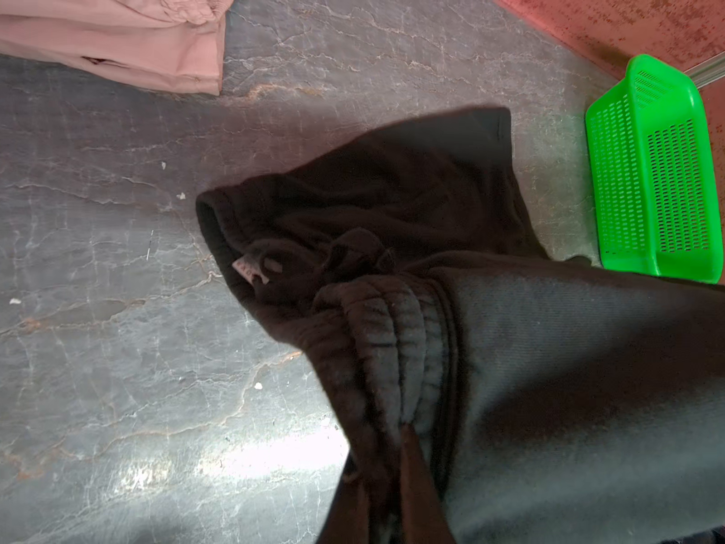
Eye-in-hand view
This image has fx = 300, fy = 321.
Question: Depth-wise, point (318, 493) or point (567, 53): which comes first?
Answer: point (318, 493)

Question: Depth-wise, point (108, 420) or point (703, 72): which comes first?
Answer: point (108, 420)

Question: Tell me the distance between the camera and point (241, 344). [m] Just the number.
Answer: 0.305

Question: What distance is point (311, 205) from the camera at in m? Just the number.
Answer: 0.314

Question: What's the range from the camera to point (144, 249) in m? Just the number.
Answer: 0.282

Question: Please determine how far apart point (311, 205) and point (108, 420) are. [m] Just the number.
Answer: 0.239

Question: How much distance lies between point (318, 493) and point (241, 344), point to point in m? Just the number.
Answer: 0.166

Question: Tell me the distance between point (703, 72) and point (567, 53). [m] Just the number.
Answer: 0.337

